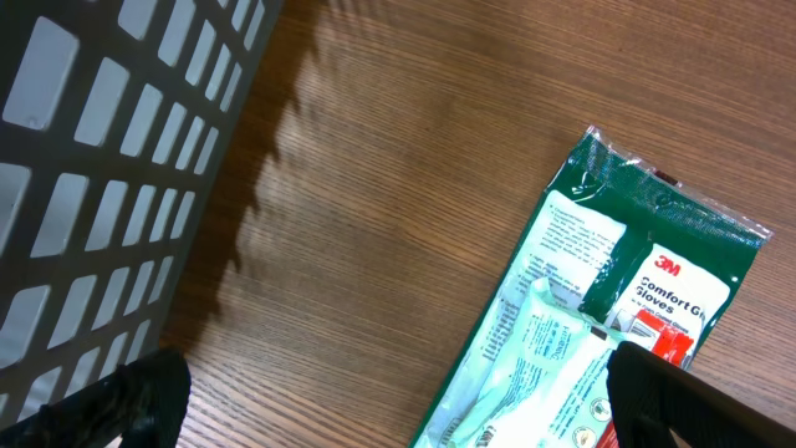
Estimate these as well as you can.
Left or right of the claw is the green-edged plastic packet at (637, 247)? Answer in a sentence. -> It's right for the green-edged plastic packet at (637, 247).
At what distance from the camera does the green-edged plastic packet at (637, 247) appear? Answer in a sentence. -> The depth is 10.0 in.
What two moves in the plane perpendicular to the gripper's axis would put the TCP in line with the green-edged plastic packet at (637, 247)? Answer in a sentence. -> Move 5.9 in right and 2.0 in down.
